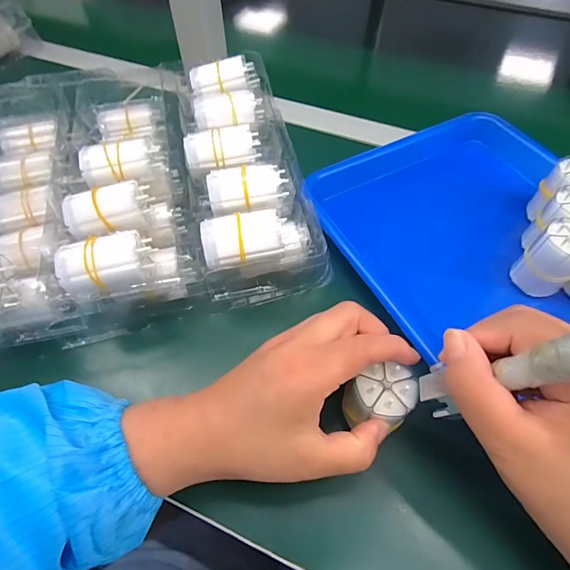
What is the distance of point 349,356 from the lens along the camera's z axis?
219 millimetres

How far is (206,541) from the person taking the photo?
1.482 ft

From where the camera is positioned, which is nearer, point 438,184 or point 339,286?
point 339,286

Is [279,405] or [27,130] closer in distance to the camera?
[279,405]

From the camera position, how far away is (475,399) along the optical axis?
0.184 m

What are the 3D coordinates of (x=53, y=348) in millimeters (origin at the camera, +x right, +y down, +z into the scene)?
(-183, 50, 308)

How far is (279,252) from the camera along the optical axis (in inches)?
11.41

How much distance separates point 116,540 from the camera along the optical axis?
0.216 m

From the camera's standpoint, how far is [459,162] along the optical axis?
0.435 meters

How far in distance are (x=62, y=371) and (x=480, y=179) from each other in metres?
0.460

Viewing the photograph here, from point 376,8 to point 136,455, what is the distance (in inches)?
54.46

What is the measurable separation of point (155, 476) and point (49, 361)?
0.533 feet

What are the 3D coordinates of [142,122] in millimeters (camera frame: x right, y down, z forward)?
(-155, -178, 425)

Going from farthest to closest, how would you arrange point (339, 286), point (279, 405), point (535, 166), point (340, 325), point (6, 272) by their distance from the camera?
point (535, 166)
point (339, 286)
point (6, 272)
point (340, 325)
point (279, 405)

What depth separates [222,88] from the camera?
39.1 centimetres

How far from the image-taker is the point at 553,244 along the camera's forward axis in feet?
0.946

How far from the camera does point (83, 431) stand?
0.741ft

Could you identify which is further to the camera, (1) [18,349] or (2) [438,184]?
(2) [438,184]

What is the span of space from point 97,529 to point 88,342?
0.155 meters

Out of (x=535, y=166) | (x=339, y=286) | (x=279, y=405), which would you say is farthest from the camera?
(x=535, y=166)

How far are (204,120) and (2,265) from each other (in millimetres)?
207

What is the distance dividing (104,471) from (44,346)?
140 mm

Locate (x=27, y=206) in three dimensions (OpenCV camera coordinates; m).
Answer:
(-0.234, -0.072, 0.353)
